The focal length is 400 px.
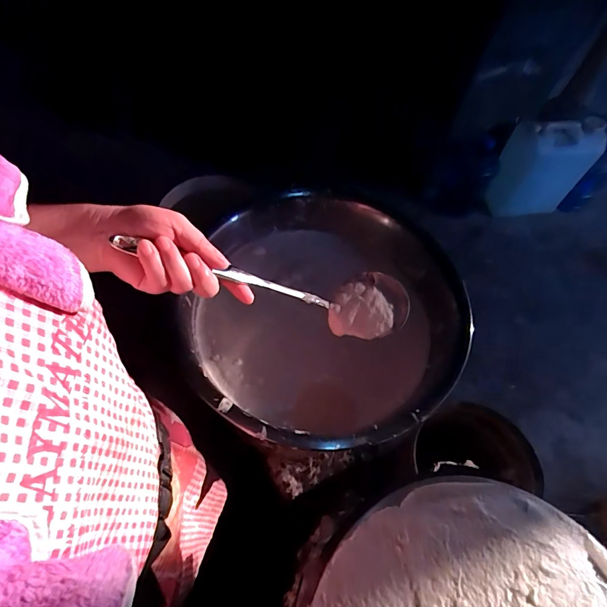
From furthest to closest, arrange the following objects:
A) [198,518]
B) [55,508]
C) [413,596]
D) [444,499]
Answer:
[198,518] → [444,499] → [413,596] → [55,508]

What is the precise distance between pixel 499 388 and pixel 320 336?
106.7cm

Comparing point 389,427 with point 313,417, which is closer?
point 389,427

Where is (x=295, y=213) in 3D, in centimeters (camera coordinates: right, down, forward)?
(-1.9, -21.7, 96.2)

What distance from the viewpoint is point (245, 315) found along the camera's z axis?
0.824 m

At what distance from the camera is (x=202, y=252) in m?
0.388

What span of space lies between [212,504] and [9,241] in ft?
2.018

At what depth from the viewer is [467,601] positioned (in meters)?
0.427

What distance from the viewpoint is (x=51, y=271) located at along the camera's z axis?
0.239 metres

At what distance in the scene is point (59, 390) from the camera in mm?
244

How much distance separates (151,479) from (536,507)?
1.496 ft

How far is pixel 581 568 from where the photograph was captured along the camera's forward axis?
45.8cm

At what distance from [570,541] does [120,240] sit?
1.970 feet

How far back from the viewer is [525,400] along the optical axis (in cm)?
153.0

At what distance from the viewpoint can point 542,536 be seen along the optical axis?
1.550 feet

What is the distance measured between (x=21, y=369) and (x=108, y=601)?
0.127 m

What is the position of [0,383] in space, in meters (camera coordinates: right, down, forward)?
(-0.158, 0.042, 0.209)

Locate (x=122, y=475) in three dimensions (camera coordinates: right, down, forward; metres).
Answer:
(-0.135, 0.129, 0.300)

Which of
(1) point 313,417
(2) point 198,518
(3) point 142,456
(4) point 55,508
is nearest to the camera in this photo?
(4) point 55,508

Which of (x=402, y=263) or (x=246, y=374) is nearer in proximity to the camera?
(x=246, y=374)

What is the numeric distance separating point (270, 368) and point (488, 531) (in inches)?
17.88

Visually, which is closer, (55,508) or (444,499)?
(55,508)

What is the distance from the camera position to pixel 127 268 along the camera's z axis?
37.8 centimetres
